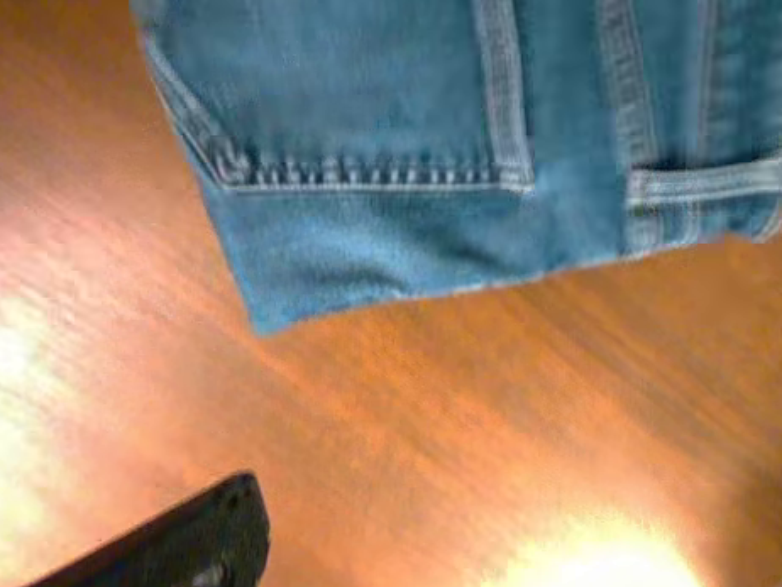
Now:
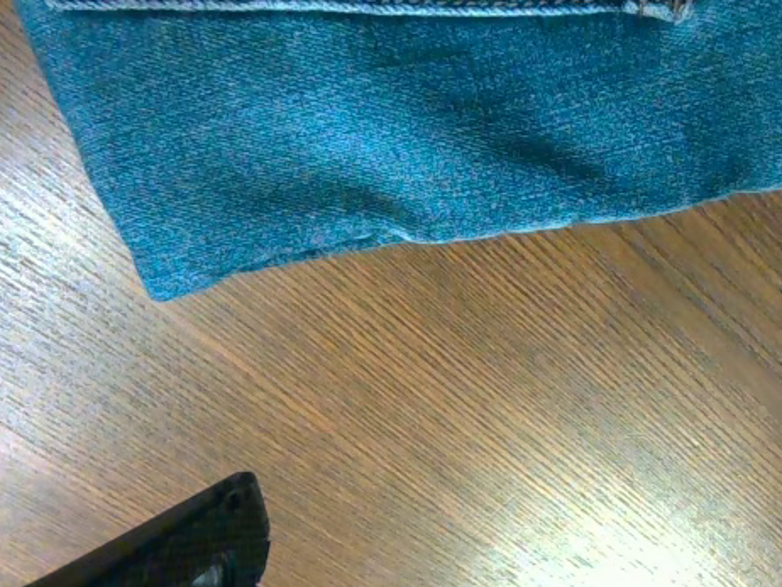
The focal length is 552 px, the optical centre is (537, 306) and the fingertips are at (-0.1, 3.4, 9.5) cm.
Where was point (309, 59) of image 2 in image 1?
[351, 211]
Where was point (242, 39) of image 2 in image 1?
[319, 203]
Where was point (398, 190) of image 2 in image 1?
[394, 271]
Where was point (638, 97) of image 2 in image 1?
[511, 224]
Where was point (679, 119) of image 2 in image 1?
[532, 234]
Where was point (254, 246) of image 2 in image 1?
[318, 302]
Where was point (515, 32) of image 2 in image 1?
[451, 196]
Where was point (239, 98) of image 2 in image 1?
[316, 229]
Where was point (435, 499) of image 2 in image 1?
[413, 463]
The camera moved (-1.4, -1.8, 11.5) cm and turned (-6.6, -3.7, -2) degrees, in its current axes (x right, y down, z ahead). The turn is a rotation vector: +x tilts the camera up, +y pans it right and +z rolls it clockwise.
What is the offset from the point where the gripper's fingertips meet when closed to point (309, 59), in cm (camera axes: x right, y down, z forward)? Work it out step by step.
Match in image 1: (351, 211)
Lens distortion: small
Without the rotation = (351, 211) rotated by (6.6, 3.7, 2) degrees = (390, 140)
Parallax in x = 390 - 309 = 81 px
Pixels from centre = 390 - 537 = -147 px
Depth = (focal length * move right - pixels from centre * move ahead) / parallax = (552 * (-1.4) - (-147) * 11.5) / 81 = (-772.8 - (-1690.5)) / 81 = 917.7 / 81 = 11.3 cm
Right of the camera = (x - centre x) * depth / focal length = (309 - 537) * 11.3 / 552 = -4.7 cm
Down from the camera = (y - centre y) * depth / focal length = (59 - 306) * 11.3 / 552 = -5.1 cm
Offset = (right, down, depth) - fingertips = (-4.7, -5.1, 11.3) - (-0.1, 3.4, 9.5) = (-4.6, -8.5, 1.8) cm
Would the fingertips close on that exact spot? no
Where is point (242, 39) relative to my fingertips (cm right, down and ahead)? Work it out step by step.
Match in image 1: (319, 203)
Lens distortion: small
Without the rotation = (319, 203) rotated by (6.6, 3.7, 2) degrees = (358, 132)
Parallax in x = 358 - 242 = 116 px
Pixels from centre = 358 - 537 = -179 px
Depth = (focal length * move right - pixels from centre * move ahead) / parallax = (552 * (-1.4) - (-179) * 11.5) / 116 = (-772.8 - (-2058.5)) / 116 = 1285.7 / 116 = 11.1 cm
Right of the camera = (x - centre x) * depth / focal length = (242 - 537) * 11.1 / 552 = -5.9 cm
Down from the camera = (y - centre y) * depth / focal length = (39 - 306) * 11.1 / 552 = -5.4 cm
Offset = (right, down, depth) - fingertips = (-5.9, -5.4, 11.1) - (-0.1, 3.4, 9.5) = (-5.8, -8.8, 1.6) cm
Would the fingertips close on that exact spot? no
